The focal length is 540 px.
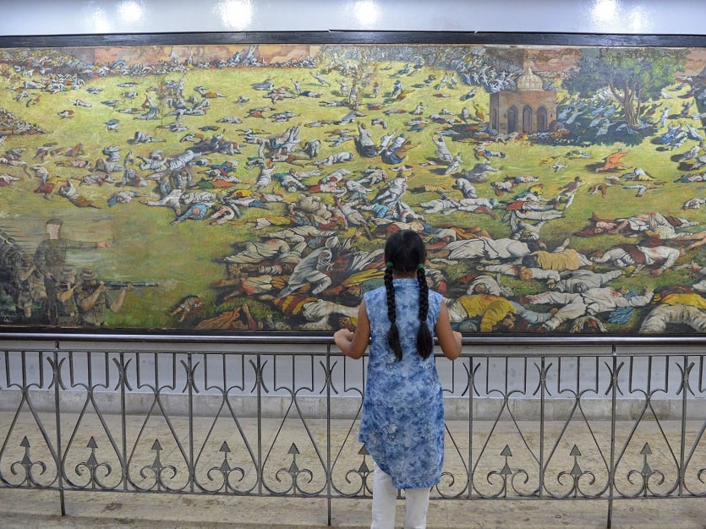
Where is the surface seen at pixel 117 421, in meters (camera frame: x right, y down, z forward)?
(-2.33, 1.55, 5.38)

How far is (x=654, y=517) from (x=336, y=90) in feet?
14.5

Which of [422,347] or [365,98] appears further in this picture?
[365,98]

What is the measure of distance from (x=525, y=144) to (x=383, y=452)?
392 cm

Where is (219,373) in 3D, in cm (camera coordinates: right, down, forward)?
(-139, 114, 566)

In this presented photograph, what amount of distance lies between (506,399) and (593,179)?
9.72ft

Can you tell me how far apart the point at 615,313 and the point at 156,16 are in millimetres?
5484

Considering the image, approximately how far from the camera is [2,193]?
18.4 feet

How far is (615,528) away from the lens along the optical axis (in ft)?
10.7

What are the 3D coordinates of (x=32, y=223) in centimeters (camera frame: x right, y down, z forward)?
(-328, -42, 560)

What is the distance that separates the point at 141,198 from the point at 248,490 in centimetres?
322

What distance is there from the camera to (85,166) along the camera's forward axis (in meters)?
5.55

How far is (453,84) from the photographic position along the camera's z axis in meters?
5.34

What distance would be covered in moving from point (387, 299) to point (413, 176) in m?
3.29

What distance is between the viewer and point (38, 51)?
218 inches

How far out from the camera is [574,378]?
548 centimetres

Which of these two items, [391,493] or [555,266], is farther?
[555,266]

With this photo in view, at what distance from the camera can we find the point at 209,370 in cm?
567

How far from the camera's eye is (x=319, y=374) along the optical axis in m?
5.64

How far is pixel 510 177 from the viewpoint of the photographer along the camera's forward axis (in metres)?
5.33
